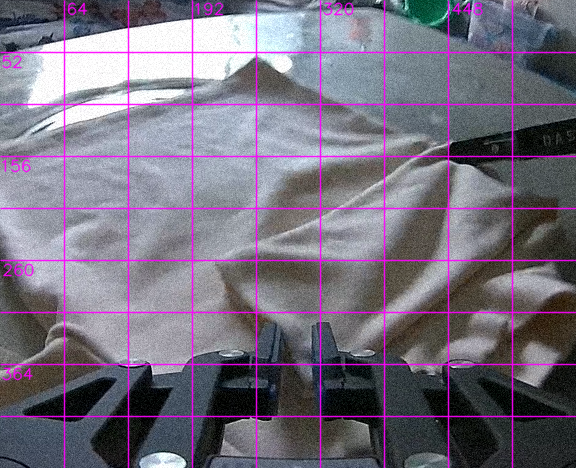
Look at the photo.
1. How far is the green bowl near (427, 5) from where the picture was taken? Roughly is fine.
Its depth is about 1977 millimeters.
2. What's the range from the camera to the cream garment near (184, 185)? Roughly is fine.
That's 265 millimeters.
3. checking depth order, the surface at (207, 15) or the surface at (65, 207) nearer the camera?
Closer: the surface at (65, 207)
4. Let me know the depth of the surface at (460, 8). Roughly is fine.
1891 millimeters, roughly.
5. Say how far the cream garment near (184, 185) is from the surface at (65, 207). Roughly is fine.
Somewhere around 72 millimeters.
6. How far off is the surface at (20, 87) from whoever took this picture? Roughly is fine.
369 millimeters, roughly.
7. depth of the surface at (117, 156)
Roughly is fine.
I'd estimate 283 millimeters.
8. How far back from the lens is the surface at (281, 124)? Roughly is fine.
I'd estimate 338 millimeters.
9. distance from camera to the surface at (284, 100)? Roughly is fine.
Its depth is about 376 millimeters.
